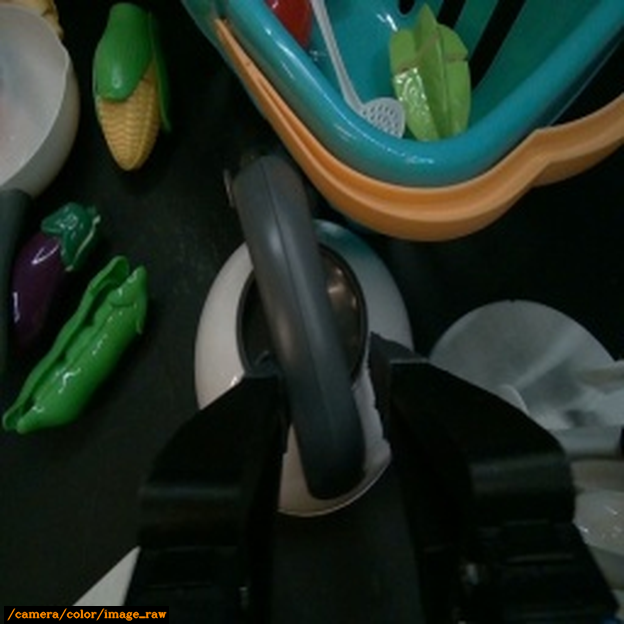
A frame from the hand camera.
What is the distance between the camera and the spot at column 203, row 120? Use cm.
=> 23.6
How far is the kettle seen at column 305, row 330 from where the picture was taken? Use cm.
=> 11.1
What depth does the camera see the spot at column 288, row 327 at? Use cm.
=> 11.2
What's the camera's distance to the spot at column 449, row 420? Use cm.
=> 8.5
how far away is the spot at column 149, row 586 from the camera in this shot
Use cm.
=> 6.7
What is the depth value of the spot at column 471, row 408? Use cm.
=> 8.8
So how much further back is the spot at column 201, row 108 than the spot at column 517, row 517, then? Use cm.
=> 16.7
